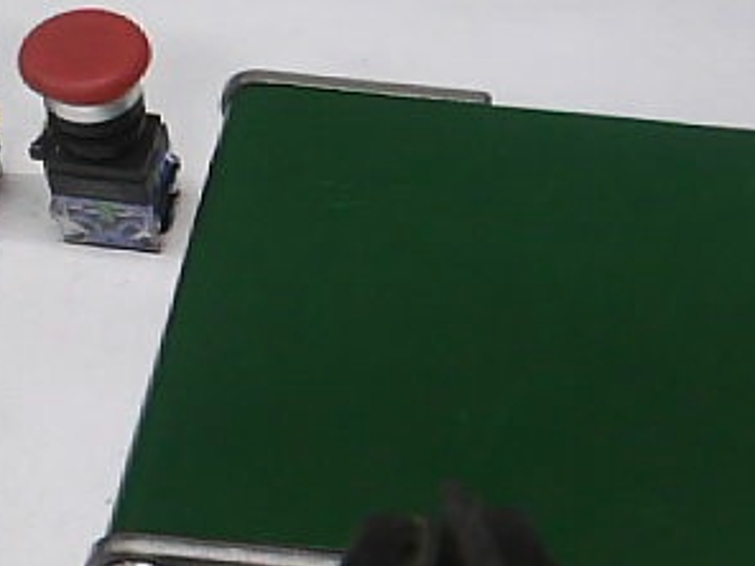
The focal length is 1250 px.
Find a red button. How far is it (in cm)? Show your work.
Location: (82, 57)
Edges: (19, 56), (149, 56)
Span in pixels = 149 − 19 = 130 px
True span ≈ 3.7 cm
Depth = focal length × true span ÷ span in pixels = 1250 × 3.7 ÷ 130 = 35.6 cm
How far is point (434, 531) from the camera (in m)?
0.11
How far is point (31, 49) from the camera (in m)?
0.37
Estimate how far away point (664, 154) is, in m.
0.36
